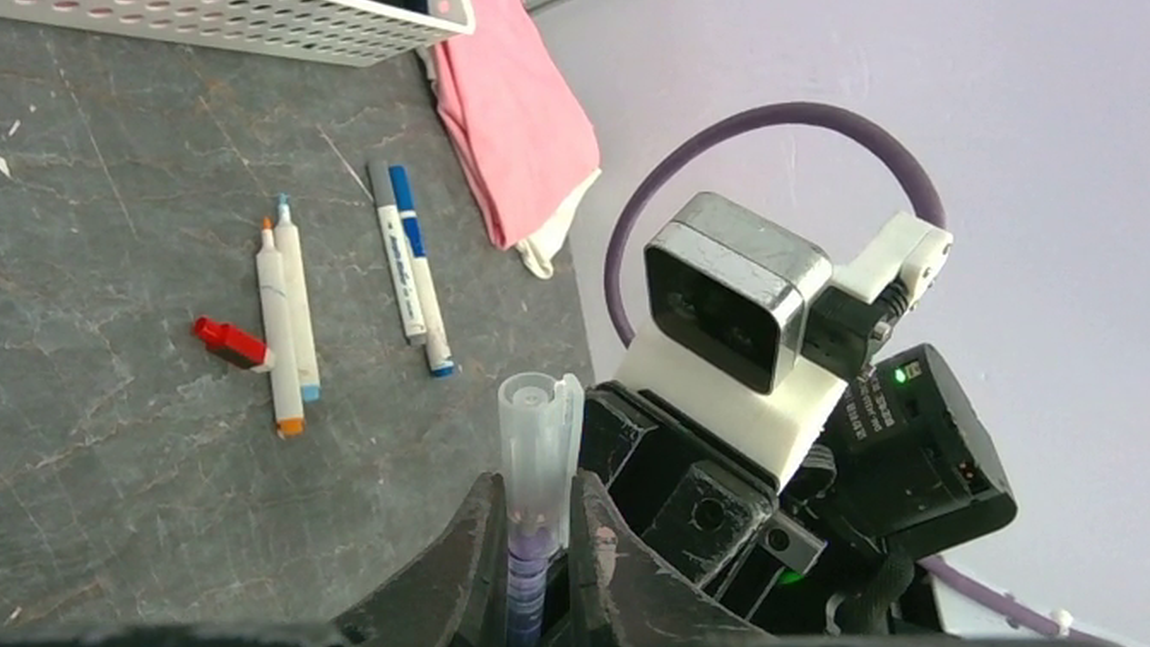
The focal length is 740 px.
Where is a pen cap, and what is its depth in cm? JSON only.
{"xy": [539, 401], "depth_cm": 13.7}
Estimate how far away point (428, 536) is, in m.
0.464
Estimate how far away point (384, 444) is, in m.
0.440
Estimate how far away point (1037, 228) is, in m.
0.664
